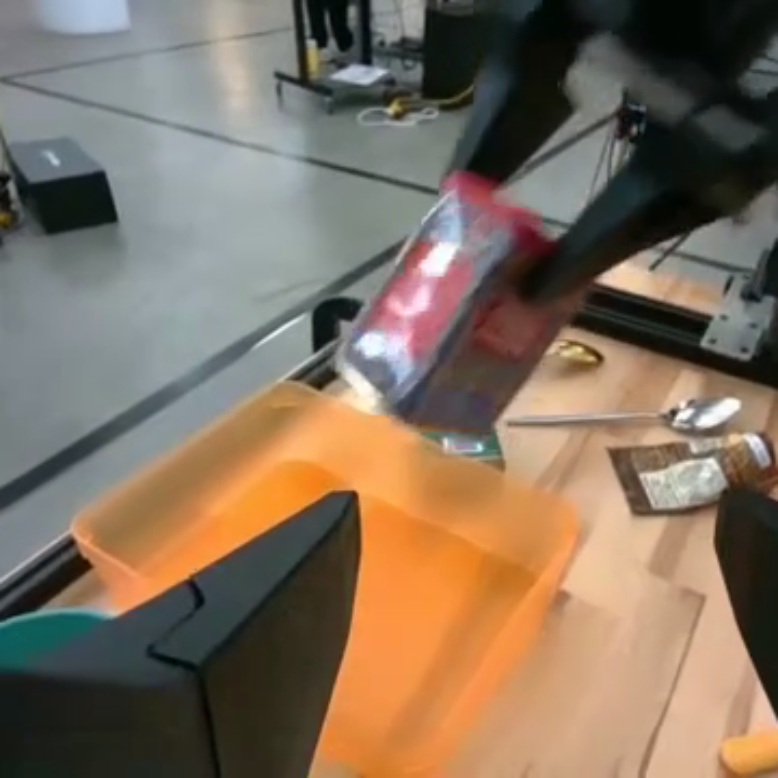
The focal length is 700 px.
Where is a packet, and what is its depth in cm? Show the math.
Position in the image: (677, 476)
Edge pixels: (620, 483), (777, 465)
Size in pixels = sqrt((777 - 620)^2 + (483 - 465)^2) = 158 px
Physical size: about 12.1 cm
Depth = focal length * physical size / size in pixels = 700 * 12.1 / 158 = 53.6 cm
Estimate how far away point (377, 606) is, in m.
0.45
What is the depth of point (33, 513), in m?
1.70
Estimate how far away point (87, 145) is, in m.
3.79
